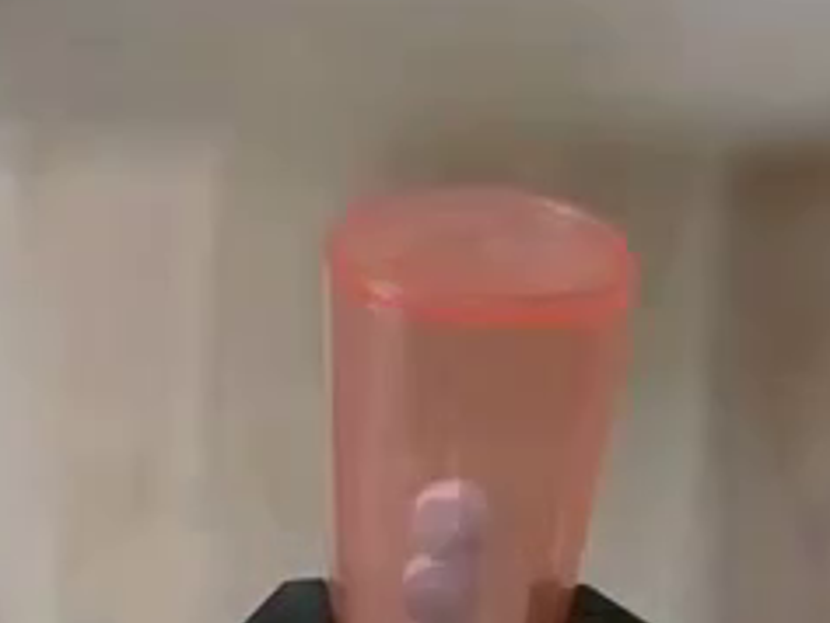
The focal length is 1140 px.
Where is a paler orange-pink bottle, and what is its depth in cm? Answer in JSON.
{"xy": [481, 274], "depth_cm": 8.8}
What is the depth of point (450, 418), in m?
0.087
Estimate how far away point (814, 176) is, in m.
0.270
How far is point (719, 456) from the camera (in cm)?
28.9
